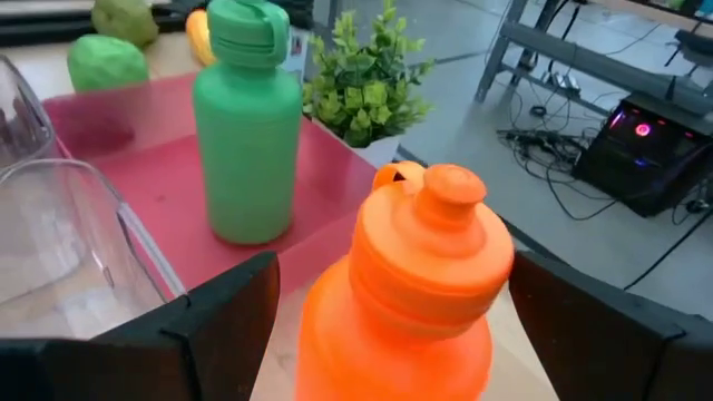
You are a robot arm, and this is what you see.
Is the gap between the fingertips and the orange bottle at (412, 290) smaller than 1 centimetre? (Y/N)
N

